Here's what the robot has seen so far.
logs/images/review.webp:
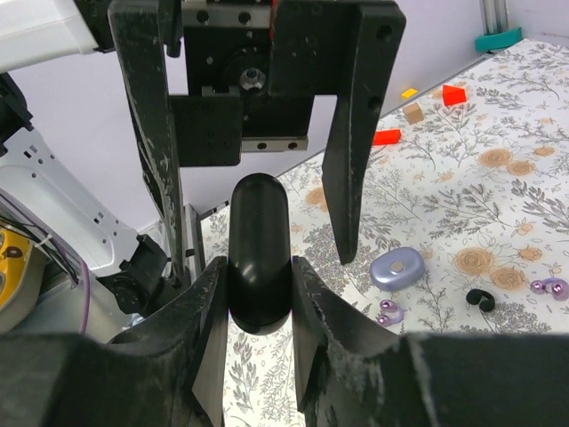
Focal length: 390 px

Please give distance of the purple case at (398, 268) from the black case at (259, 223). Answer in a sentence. The purple case at (398, 268) and the black case at (259, 223) sit about 34.3 centimeters from each other.
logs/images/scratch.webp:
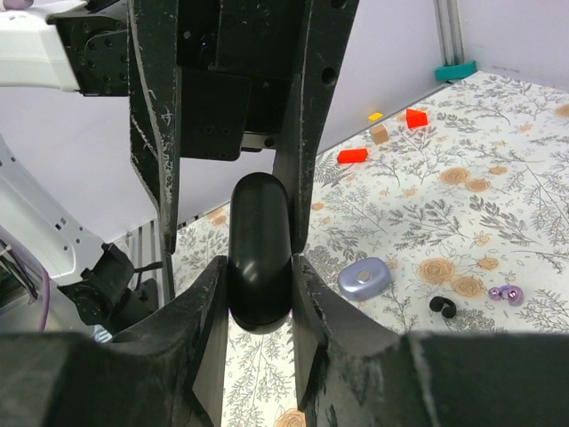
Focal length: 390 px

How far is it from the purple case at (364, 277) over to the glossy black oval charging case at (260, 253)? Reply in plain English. Straight-line distance, the purple case at (364, 277) to the glossy black oval charging case at (260, 253): 34.3 centimeters.
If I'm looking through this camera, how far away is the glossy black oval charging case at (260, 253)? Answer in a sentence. From the lens, the glossy black oval charging case at (260, 253) is about 13.5 centimeters away.
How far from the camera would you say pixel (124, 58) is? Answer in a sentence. Pixel (124, 58) lies at roughly 25.7 centimeters from the camera.
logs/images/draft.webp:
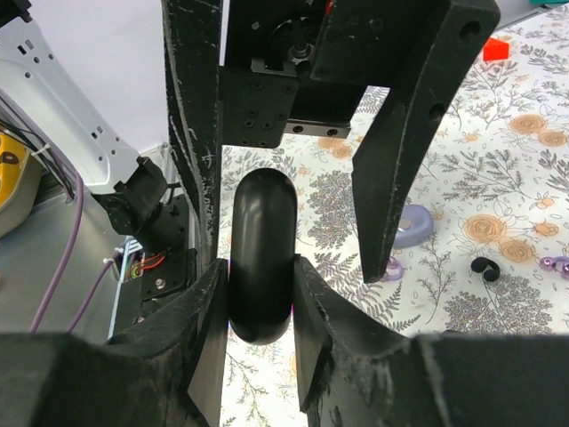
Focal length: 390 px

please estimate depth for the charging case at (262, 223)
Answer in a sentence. The estimated depth of the charging case at (262, 223) from the camera is 13.6 centimeters.
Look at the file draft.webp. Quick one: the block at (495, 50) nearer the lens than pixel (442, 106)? nope
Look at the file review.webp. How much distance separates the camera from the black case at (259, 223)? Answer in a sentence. Along the camera's viewing axis, the black case at (259, 223) is 14.3 centimeters out.
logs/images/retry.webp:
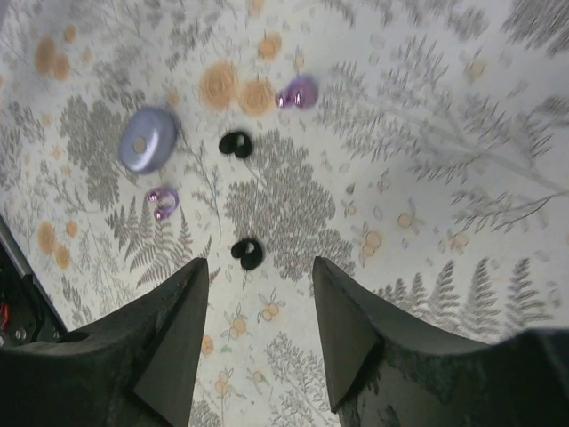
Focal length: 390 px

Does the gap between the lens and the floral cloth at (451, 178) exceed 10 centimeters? yep
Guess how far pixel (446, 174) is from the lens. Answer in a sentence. The camera sees pixel (446, 174) at a depth of 23.7 centimeters.
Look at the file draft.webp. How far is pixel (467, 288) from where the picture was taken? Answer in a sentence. Pixel (467, 288) is at a depth of 39.1 centimeters.
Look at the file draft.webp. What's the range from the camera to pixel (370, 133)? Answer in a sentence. The depth of pixel (370, 133) is 19.3 centimeters.
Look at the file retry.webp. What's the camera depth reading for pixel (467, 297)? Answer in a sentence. Pixel (467, 297) is at a depth of 23.3 centimeters.
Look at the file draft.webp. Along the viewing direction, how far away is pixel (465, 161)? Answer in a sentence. The distance between the lens and pixel (465, 161) is 50.6 centimeters.
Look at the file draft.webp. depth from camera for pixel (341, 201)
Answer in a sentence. Pixel (341, 201) has a depth from the camera of 52.9 centimeters.
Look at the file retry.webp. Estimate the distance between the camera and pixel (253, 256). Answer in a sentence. Along the camera's viewing axis, pixel (253, 256) is 29.7 centimeters out.
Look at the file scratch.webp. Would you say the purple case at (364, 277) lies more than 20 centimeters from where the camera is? yep
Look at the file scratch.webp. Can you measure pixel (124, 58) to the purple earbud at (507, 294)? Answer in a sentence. The estimated distance from the purple earbud at (507, 294) to pixel (124, 58) is 41.6 centimeters.
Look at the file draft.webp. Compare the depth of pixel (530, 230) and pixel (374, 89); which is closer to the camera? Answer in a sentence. Between pixel (530, 230) and pixel (374, 89), the one closer to the camera is pixel (530, 230).
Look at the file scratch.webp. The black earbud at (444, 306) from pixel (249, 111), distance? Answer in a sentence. As the crow flies, the black earbud at (444, 306) to pixel (249, 111) is 32.0 centimeters.
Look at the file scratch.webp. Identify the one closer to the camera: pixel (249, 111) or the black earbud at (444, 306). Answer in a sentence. Depth-wise, of pixel (249, 111) and the black earbud at (444, 306), the nearer is pixel (249, 111).
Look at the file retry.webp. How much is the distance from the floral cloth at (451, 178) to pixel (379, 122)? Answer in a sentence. In the real scene, the floral cloth at (451, 178) and pixel (379, 122) are separated by 5.8 centimeters, point to point.
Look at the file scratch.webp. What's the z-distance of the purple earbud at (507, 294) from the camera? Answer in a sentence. From the lens, the purple earbud at (507, 294) is about 40.7 centimeters away.
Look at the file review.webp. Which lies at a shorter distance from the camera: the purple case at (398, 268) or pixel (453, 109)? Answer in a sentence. Out of the purple case at (398, 268) and pixel (453, 109), closest to the camera is the purple case at (398, 268).
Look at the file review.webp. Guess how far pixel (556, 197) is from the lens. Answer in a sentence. Seen from the camera, pixel (556, 197) lies at a depth of 45.9 centimeters.
